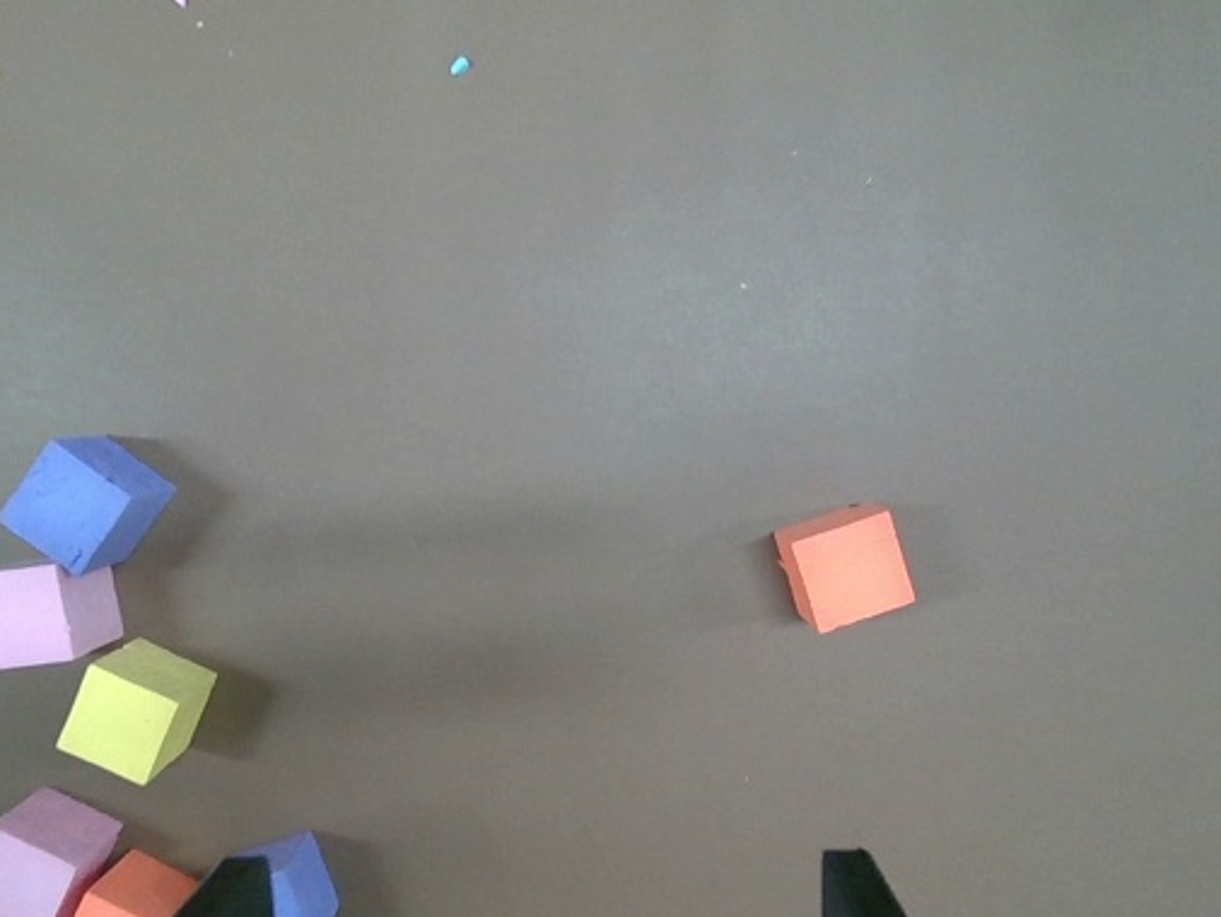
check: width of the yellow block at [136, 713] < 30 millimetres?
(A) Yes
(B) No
(B) No
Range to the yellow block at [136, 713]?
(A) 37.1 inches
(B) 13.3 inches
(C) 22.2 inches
(C) 22.2 inches
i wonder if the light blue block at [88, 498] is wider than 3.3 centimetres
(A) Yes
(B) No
(A) Yes
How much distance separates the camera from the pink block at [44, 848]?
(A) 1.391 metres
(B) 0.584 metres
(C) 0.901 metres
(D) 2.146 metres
(B) 0.584 metres
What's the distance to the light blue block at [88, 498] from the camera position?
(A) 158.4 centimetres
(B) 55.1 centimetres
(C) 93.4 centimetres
(B) 55.1 centimetres
